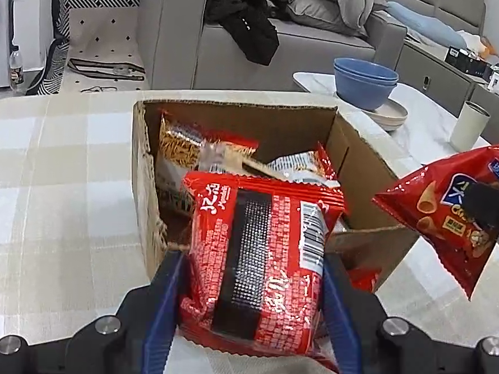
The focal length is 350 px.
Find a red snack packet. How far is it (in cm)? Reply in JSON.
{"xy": [257, 232], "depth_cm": 11.9}
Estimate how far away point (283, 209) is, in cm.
12.6
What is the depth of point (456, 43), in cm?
321.9
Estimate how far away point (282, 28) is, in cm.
230.3
